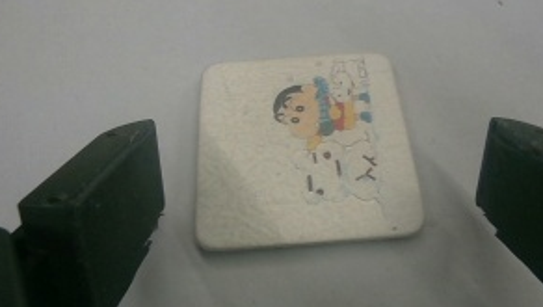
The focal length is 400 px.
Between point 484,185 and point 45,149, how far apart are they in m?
0.116

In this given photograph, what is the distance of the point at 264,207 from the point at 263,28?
6.4 centimetres

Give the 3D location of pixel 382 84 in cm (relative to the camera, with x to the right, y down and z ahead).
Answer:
(3.2, -2.0, 11.5)

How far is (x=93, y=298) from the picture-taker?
6.6 cm

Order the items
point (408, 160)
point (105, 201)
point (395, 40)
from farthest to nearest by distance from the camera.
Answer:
point (395, 40), point (408, 160), point (105, 201)

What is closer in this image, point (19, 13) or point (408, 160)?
point (408, 160)

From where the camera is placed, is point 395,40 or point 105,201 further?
point 395,40

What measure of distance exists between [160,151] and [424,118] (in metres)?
0.077

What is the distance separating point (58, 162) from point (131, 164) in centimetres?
5.0

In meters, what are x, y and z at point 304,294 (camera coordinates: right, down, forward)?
(0.008, 0.034, 0.097)

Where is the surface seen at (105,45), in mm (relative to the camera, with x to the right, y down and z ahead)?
(-55, -36, 135)

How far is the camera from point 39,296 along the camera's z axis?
0.064 m

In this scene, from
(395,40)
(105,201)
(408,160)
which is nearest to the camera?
(105,201)

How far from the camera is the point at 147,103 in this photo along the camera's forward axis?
0.124 m

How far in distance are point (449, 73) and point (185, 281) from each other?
0.097m

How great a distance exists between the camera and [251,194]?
103 mm

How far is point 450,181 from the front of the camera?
106mm

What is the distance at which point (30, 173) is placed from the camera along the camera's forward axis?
0.379ft

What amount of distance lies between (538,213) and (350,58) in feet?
0.222

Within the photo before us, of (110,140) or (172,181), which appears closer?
(110,140)

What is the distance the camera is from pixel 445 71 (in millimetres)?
122

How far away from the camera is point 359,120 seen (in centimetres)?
11.0

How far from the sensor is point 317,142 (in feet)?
0.353
